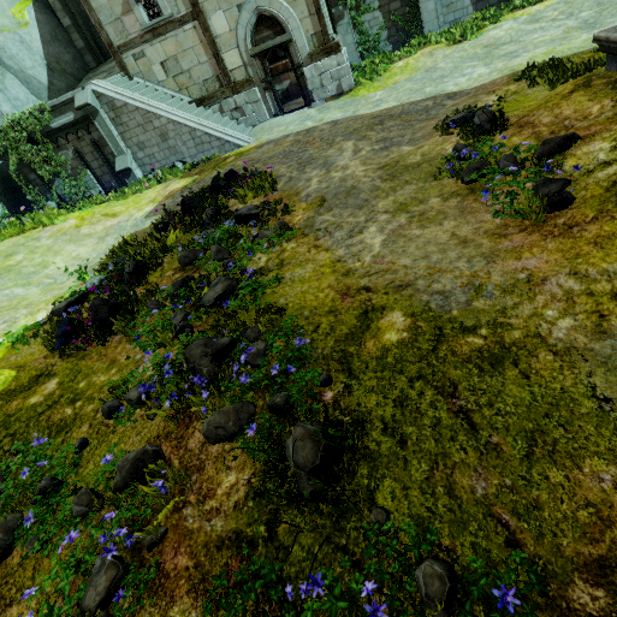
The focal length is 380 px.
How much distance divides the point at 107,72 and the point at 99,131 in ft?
16.4

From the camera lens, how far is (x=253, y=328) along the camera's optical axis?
4.85m

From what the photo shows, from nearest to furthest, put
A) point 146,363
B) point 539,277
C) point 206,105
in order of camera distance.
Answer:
1. point 539,277
2. point 146,363
3. point 206,105

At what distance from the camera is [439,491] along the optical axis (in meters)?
2.84

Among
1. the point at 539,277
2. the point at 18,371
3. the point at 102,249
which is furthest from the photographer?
the point at 102,249

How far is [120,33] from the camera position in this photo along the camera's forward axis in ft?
47.5

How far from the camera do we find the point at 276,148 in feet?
40.4

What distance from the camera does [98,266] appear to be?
9956 millimetres

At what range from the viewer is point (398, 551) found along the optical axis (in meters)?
2.57

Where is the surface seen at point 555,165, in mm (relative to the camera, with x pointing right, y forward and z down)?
(3420, 5147, -1996)

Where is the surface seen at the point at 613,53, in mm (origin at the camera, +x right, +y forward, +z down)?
(4918, 5830, -4112)

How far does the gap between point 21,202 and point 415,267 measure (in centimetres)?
2119

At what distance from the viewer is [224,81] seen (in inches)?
596

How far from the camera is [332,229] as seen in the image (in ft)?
21.4

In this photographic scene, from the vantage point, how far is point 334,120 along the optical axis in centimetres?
1244

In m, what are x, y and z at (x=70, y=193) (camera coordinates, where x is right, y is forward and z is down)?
(-10.20, 16.34, -5.01)

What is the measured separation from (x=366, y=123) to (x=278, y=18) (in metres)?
6.65

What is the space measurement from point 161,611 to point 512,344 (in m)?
3.49

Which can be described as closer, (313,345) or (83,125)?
(313,345)

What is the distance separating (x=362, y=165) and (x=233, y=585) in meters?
7.72

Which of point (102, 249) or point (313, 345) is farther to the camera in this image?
point (102, 249)

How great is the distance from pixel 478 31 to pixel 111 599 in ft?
61.6
